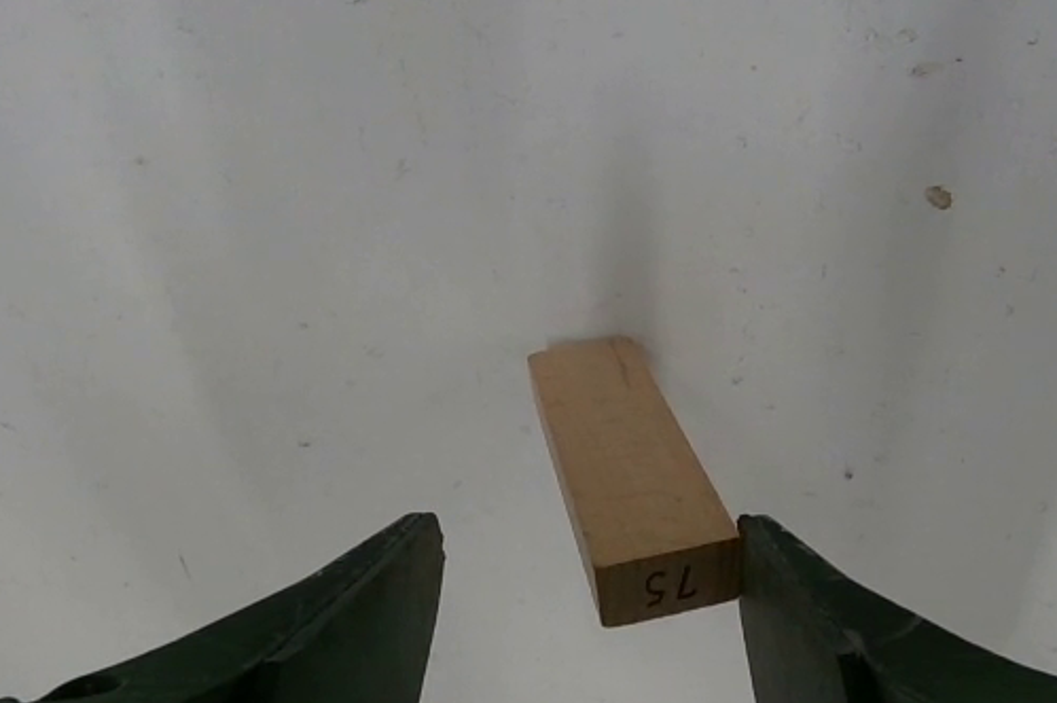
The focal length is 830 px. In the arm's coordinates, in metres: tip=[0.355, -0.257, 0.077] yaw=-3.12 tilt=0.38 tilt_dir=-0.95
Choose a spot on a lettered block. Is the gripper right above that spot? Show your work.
Lettered block: pixel (657, 536)
Where the gripper would land: (581, 531)
Offset right in the picture ≈ 0.015 m
Offset up in the picture ≈ 0.008 m
Picture right, in the arm's axes = (cos(yaw), sin(yaw)) = (cos(-3.12), sin(-3.12)) = (-1.000, -0.022)
Picture up, in the arm's axes = (-sin(yaw), cos(yaw)) = (0.022, -1.000)
Move = offset right × picture right + offset up × picture up = 0.015 × (-1.000, -0.022) + 0.008 × (0.022, -1.000) = (-0.015, -0.008) m
New position = tip + move = (0.355, -0.257) + (-0.015, -0.008) = (0.340, -0.265) m
Distance to move = √((-0.015)² + (-0.008)²) = 0.017 m
Lined up (within 0.02 m)? 0.017 < 0.02, so yes
